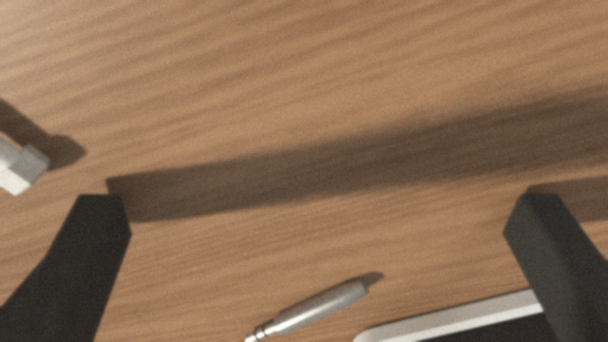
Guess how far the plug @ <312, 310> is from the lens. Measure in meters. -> About 0.130 m.
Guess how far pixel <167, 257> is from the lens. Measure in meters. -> About 0.122 m.
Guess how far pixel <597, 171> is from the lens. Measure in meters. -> About 0.106 m.
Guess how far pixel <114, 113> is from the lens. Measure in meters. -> About 0.093 m.
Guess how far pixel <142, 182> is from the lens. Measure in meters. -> About 0.105 m.
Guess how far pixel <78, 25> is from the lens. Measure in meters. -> About 0.082 m.
